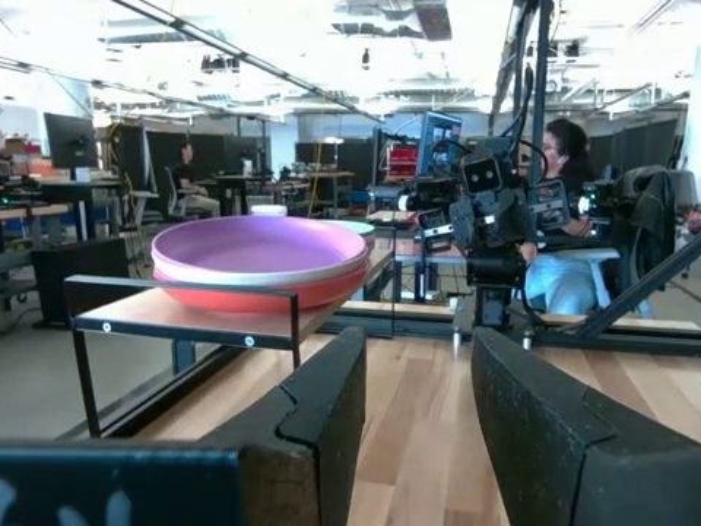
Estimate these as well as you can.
[INFO] Euclidean the point at x=341, y=189–the shelf @ x=146, y=306: 4.5 metres
[INFO] the point at x=247, y=91 or the shelf @ x=146, y=306 nearer camera: the shelf @ x=146, y=306
[INFO] distant one of the point at x=13, y=75, the point at x=653, y=498: the point at x=13, y=75
[INFO] the point at x=158, y=427 camera range: 0.5 metres
[INFO] est. distance the point at x=653, y=498 to the point at x=175, y=31: 5.6 metres
[INFO] Euclidean distance the point at x=100, y=94 to the point at x=13, y=75: 0.7 metres
[INFO] 3D distance between the point at x=247, y=91 and the point at x=158, y=427: 4.9 metres
